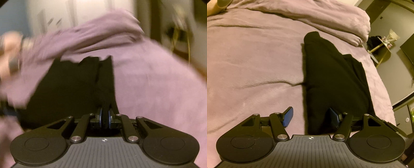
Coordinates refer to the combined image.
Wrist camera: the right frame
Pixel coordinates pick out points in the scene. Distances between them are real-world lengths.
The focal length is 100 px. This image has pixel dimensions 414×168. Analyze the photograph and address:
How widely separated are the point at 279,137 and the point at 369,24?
31.79 inches

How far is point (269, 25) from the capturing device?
282 millimetres

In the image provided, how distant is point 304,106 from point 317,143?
4.98 inches

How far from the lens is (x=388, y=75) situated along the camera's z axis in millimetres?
1533

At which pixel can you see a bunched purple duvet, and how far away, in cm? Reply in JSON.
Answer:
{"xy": [310, 14], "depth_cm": 39.0}

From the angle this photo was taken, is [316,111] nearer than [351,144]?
No

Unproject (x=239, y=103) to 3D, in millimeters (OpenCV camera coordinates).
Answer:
(-119, 31, 127)

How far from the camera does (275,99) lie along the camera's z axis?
0.528ft

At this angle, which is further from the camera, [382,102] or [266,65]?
[382,102]

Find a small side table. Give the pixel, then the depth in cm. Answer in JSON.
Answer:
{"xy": [384, 48], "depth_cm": 161.7}

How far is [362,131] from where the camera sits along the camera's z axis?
0.199 ft

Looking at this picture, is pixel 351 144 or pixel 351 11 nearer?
pixel 351 144

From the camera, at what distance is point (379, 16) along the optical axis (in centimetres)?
183.0

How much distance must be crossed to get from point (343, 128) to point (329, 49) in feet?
0.72

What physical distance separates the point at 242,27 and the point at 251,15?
0.14m

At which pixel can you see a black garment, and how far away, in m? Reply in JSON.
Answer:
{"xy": [331, 80], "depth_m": 0.194}

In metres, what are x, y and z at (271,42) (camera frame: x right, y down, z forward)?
(-0.111, -0.123, 0.241)

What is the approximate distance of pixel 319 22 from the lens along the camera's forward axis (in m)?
0.43

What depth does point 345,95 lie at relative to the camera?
17.9cm

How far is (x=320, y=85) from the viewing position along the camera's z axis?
182mm
